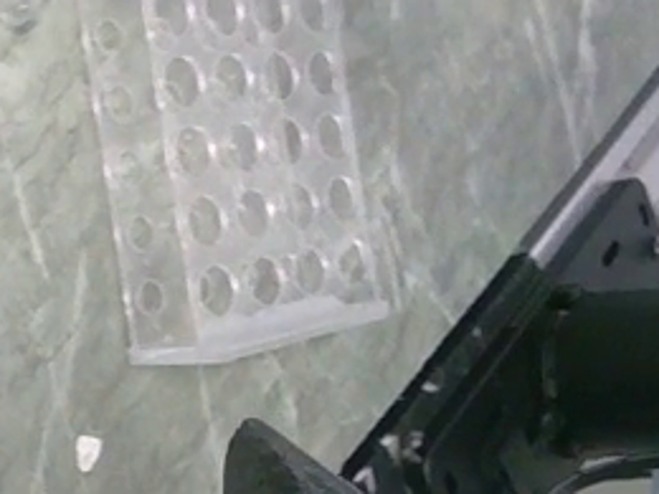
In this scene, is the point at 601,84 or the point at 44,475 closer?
the point at 44,475

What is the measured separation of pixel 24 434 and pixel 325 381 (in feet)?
0.402

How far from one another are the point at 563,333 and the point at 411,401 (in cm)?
7.2

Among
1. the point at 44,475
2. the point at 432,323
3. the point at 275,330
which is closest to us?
the point at 44,475

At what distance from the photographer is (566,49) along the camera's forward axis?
51.4cm

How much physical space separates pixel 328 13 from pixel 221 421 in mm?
148

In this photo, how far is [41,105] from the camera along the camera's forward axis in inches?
11.75

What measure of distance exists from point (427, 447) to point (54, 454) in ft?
0.516

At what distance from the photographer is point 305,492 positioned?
0.114 meters

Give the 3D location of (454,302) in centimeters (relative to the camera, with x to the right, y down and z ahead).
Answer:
(4.4, 2.1, 43.5)

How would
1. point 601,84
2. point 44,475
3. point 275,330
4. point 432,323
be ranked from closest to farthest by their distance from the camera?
point 44,475 < point 275,330 < point 432,323 < point 601,84

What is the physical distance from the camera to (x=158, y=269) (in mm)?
320

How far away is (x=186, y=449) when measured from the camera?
32.8 cm

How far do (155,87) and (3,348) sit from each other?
0.095m

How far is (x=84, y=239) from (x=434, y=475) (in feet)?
0.542

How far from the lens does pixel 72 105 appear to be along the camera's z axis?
307 millimetres

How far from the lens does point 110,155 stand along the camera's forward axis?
0.314 m

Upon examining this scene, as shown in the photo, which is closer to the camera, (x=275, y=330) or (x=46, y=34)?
(x=46, y=34)

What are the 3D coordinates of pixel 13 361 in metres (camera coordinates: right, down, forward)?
(-0.083, 0.030, 0.284)

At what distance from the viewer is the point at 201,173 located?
340 mm

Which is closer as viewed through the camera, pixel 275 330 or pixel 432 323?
pixel 275 330

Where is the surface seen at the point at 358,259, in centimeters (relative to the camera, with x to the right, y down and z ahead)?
(0.8, 0.5, 39.2)

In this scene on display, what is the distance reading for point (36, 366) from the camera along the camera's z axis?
28.9 cm
